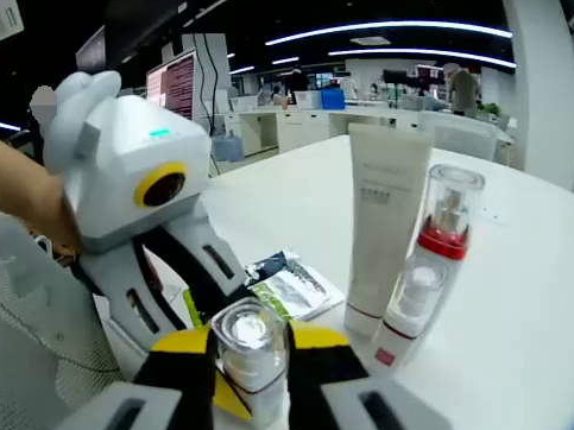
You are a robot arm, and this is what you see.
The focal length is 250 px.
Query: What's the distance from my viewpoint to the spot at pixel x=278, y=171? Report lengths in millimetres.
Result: 686 millimetres
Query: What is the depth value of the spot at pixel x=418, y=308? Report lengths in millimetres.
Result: 121 millimetres
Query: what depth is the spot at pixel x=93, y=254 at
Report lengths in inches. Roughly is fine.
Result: 4 inches
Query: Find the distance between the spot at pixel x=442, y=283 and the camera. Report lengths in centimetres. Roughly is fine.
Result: 12 centimetres
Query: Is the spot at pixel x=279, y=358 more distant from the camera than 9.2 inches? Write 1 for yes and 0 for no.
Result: 0
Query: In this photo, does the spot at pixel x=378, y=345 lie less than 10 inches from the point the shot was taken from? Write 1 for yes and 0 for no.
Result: 1
